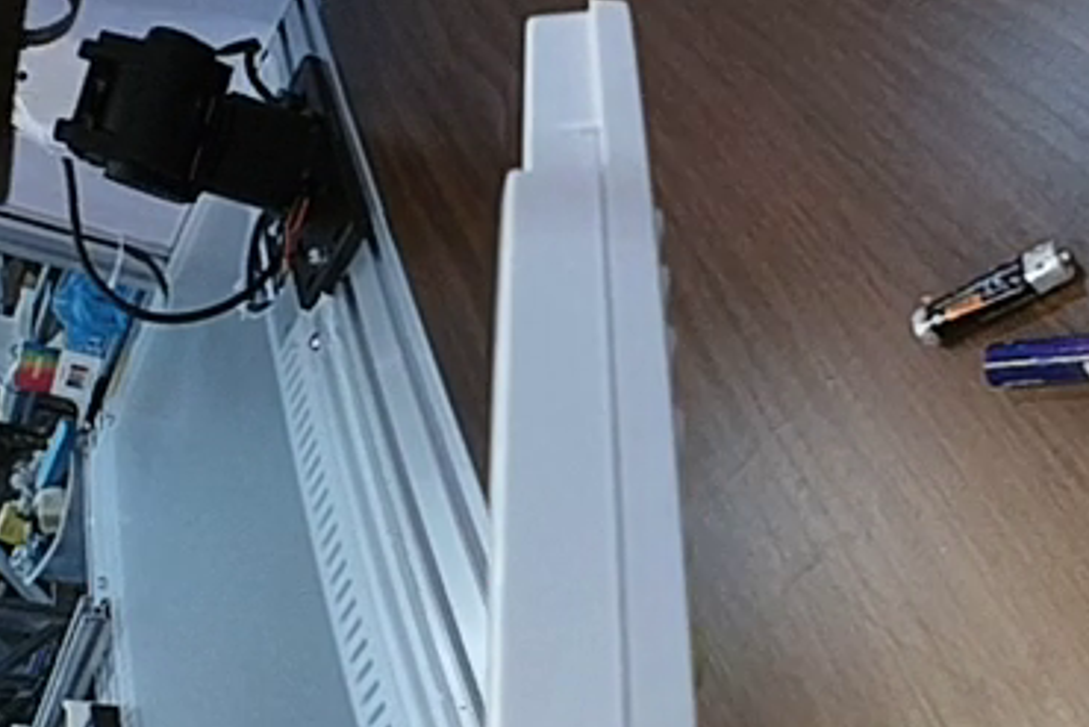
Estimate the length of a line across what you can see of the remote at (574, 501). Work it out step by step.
Actual size ≈ 1.4 cm
Opposite edges: (490, 501), (678, 501)
Size in pixels = 678 − 490 = 188 px
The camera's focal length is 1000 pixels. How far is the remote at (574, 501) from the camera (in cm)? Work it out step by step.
Distance = focal length × actual size / size in pixels = 1000 × 1.4 / 188 = 7.4 cm
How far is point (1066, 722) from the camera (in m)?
0.186
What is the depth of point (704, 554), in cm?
28.4
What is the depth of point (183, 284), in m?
0.777
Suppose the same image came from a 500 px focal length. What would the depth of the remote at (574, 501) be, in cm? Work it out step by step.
Distance = focal length × actual size / size in pixels = 500 × 1.4 / 188 = 3.7 cm
